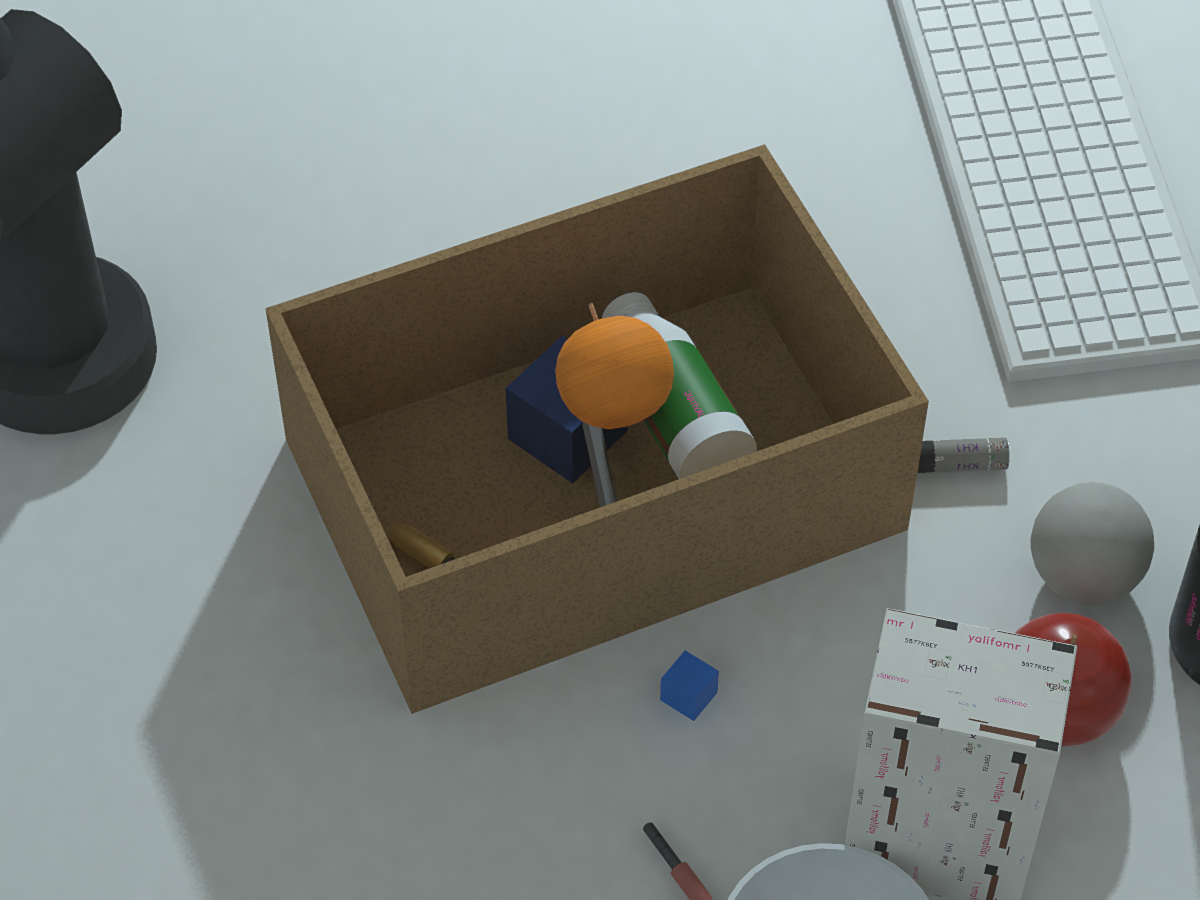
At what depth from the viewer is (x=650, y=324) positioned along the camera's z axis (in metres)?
1.51

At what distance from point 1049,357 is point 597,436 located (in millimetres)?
280

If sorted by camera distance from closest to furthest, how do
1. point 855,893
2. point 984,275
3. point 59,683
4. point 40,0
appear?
1. point 855,893
2. point 59,683
3. point 984,275
4. point 40,0

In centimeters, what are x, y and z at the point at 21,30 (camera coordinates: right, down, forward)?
(-30.4, -22.0, 143.5)

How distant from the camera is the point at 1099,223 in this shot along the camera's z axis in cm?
165.2

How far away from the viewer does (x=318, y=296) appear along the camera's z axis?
148.5 cm

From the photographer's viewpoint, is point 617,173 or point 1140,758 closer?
point 1140,758

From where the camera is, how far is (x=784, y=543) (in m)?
1.49

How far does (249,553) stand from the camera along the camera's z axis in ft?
5.02

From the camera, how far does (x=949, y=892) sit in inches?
55.05

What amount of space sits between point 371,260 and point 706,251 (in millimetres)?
210

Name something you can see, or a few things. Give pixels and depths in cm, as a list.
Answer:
- box (959, 753): 128.8 cm
- plug (677, 866): 140.4 cm

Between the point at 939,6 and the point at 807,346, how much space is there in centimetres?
30.8

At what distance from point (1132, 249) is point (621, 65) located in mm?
350

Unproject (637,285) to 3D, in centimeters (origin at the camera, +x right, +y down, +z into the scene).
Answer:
(2.2, -9.6, 159.3)

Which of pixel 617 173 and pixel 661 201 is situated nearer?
pixel 661 201

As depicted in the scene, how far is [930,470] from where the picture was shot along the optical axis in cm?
155.4

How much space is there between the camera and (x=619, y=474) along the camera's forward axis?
1559 millimetres
